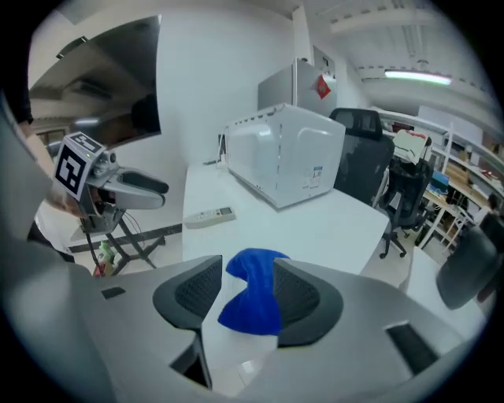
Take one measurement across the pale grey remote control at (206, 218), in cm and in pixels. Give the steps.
Actual size ≈ 12.2 cm
Opposite edges: (185, 224), (234, 211)
Size in pixels = √((234 - 185)² + (224 - 211)²) = 51 px
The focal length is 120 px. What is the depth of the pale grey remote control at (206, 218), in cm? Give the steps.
Distance from the camera = focal length × actual size / size in pixels = 120 × 12.2 / 51 = 28.7 cm
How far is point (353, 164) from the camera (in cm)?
59.6
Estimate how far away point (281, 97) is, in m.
0.70
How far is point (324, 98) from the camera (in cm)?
66.1
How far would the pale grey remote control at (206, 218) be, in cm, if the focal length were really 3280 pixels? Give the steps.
Distance from the camera = focal length × actual size / size in pixels = 3280 × 12.2 / 51 = 784.6 cm
